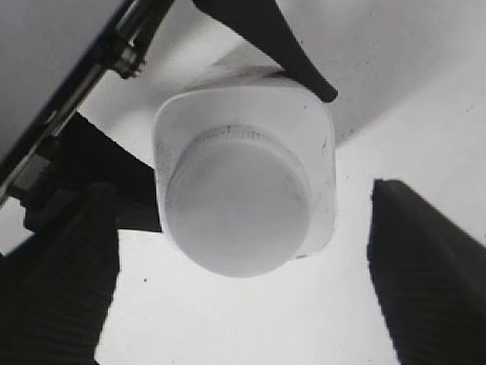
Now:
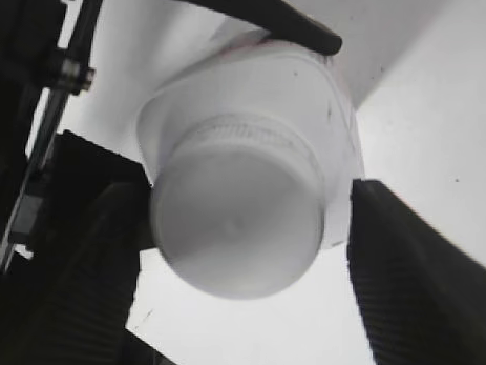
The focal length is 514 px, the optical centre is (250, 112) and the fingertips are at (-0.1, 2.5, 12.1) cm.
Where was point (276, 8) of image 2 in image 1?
[296, 53]
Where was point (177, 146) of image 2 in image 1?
[198, 140]
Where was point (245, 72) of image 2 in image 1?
[263, 95]
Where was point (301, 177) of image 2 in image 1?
[301, 186]
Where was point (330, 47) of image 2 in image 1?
[328, 96]
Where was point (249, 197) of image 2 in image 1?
[255, 192]
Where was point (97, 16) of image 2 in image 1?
[160, 20]
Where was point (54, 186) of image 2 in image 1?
[62, 153]
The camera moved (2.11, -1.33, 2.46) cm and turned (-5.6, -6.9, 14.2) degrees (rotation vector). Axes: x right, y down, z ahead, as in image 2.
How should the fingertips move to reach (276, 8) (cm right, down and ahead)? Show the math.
Match in image 1: (296, 53)
Lens distortion: small
Without the rotation = (296, 53) rotated by (5.6, 6.9, -14.2) degrees = (337, -17)
Parallax in x = 337 - 276 = 61 px
Pixels from centre = 337 - 250 = 87 px
Depth = (focal length * move right - pixels from centre * move ahead) / parallax = (514 * 2.11 - 87 * 2.46) / 61 = (1084.54 - 214.02) / 61 = 870.52 / 61 = 14.3 cm
Right of the camera = (x - centre x) * depth / focal length = (276 - 250) * 14.3 / 514 = 0.7 cm
Down from the camera = (y - centre y) * depth / focal length = (8 - 112) * 14.3 / 514 = -2.9 cm
From the fingertips = (right, down, depth) - fingertips = (0.7, -2.9, 14.3) - (-0.1, 2.5, 12.1) = (0.8, -5.4, 2.2) cm
Between the fingers? no
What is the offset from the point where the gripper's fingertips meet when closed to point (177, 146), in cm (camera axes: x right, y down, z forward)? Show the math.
Match in image 1: (198, 140)
Lens distortion: small
Without the rotation = (198, 140) rotated by (5.6, 6.9, -14.2) degrees = (262, 94)
Parallax in x = 262 - 177 = 85 px
Pixels from centre = 262 - 250 = 12 px
Depth = (focal length * move right - pixels from centre * move ahead) / parallax = (514 * 2.11 - 12 * 2.46) / 85 = (1084.54 - 29.52) / 85 = 1055.02 / 85 = 12.4 cm
Right of the camera = (x - centre x) * depth / focal length = (177 - 250) * 12.4 / 514 = -1.8 cm
Down from the camera = (y - centre y) * depth / focal length = (146 - 112) * 12.4 / 514 = 0.8 cm
From the fingertips = (right, down, depth) - fingertips = (-1.8, 0.8, 12.4) - (-0.1, 2.5, 12.1) = (-1.7, -1.7, 0.3) cm
Between the fingers? maybe
